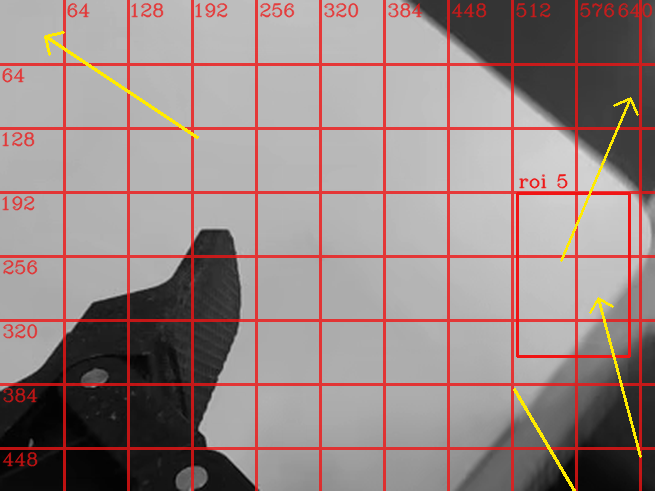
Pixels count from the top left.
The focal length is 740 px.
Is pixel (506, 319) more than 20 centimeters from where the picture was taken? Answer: Yep
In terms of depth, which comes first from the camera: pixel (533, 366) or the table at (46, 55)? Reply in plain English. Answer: Comparing pixel (533, 366) and the table at (46, 55), the smaller distance from the camera belongs to pixel (533, 366).
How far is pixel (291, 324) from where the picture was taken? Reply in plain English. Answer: The distance between the lens and pixel (291, 324) is 47.8 centimeters.
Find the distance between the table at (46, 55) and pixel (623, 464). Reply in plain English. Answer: A straight line from the table at (46, 55) to pixel (623, 464) would be 46.4 centimeters long.
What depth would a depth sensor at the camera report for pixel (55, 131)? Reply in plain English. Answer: The camera sees pixel (55, 131) at a depth of 52.3 centimeters.
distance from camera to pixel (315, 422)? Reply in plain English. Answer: The estimated depth of pixel (315, 422) from the camera is 45.9 centimeters.
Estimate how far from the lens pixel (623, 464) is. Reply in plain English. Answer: Pixel (623, 464) lies at roughly 39.4 centimeters from the camera.
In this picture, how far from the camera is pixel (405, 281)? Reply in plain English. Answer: In camera coordinates, pixel (405, 281) has a depth of 48.8 centimeters.
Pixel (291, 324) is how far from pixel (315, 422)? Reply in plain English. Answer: Pixel (315, 422) and pixel (291, 324) are 6.3 centimeters apart.
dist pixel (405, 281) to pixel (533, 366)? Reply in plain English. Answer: Measured point to point, pixel (405, 281) and pixel (533, 366) are 10.0 centimeters apart.
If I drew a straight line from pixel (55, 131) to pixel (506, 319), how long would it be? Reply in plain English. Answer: The distance of pixel (55, 131) from pixel (506, 319) is about 32.8 centimeters.
